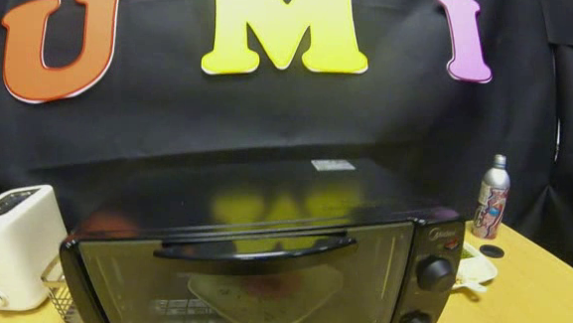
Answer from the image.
Could you check which is nearer to the camera, the point at (200, 130) or the point at (367, 258)?
1. the point at (200, 130)
2. the point at (367, 258)
=> 2
From this vantage point, how far off is the point at (358, 194)?
1. 21.5 inches
2. 43.8 inches
3. 10.5 inches
4. 89.4 inches
=> 3
Can you tell how far the point at (92, 16) is from the camera?
1. 8.8 inches
2. 2.0 inches
3. 4.2 inches
4. 18.2 inches
=> 4
Give me the range from the camera to the point at (265, 254).
1. 1.5 inches
2. 7.3 inches
3. 3.3 inches
=> 2
